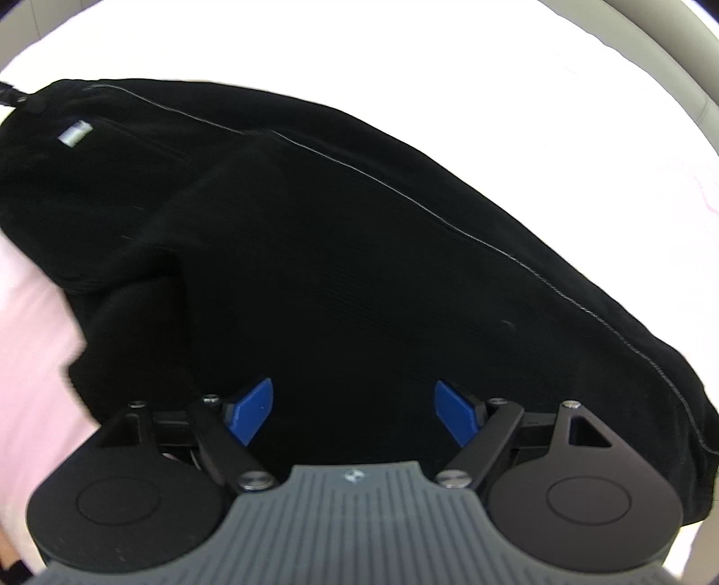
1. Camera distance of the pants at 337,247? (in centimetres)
21.3 centimeters
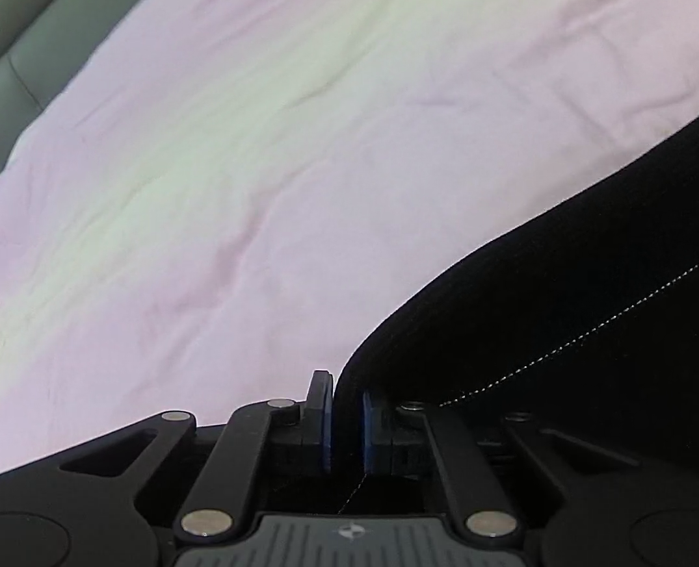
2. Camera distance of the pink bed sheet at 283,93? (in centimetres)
40.6 centimeters
